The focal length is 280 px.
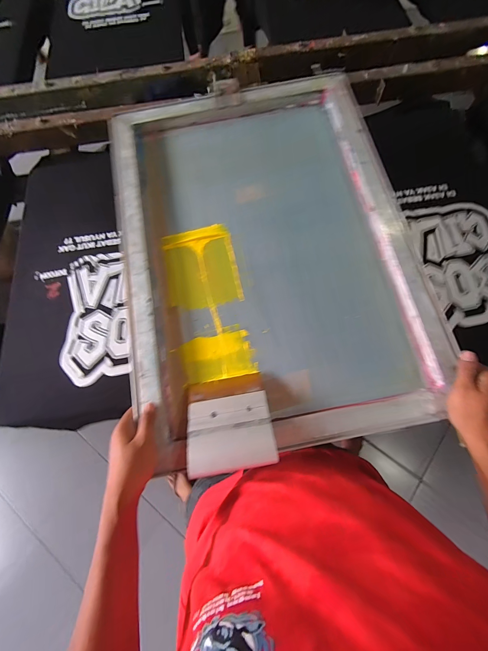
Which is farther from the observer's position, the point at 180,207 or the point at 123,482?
the point at 180,207

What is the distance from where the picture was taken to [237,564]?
27.5 centimetres

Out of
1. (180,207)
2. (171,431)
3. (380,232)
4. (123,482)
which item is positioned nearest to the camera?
(123,482)

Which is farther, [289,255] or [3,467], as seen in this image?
[3,467]

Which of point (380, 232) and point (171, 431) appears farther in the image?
point (380, 232)

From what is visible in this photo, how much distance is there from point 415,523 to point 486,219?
0.610m

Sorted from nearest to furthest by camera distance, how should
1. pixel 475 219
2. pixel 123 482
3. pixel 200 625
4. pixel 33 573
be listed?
pixel 200 625, pixel 123 482, pixel 475 219, pixel 33 573

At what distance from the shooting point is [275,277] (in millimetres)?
480

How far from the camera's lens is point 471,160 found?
759 millimetres

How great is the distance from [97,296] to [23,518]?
4.971 feet

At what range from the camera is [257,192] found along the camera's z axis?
0.526m

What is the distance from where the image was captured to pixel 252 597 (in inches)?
8.96

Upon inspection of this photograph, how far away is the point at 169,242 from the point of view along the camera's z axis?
0.503m

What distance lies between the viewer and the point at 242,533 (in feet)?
0.999

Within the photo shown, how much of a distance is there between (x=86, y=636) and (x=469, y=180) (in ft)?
3.835

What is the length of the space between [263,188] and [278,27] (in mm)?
873

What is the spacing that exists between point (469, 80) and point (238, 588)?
3.548ft

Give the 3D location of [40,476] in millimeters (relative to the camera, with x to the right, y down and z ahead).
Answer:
(-1073, 796, 1489)

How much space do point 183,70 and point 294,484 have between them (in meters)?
0.943

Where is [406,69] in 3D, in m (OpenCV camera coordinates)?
(0.389, -0.612, 0.675)

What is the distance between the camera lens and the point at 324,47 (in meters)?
0.717

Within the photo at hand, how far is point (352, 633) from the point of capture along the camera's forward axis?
0.178 m

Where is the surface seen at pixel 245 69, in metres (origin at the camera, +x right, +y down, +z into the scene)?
(0.004, -0.659, 0.726)
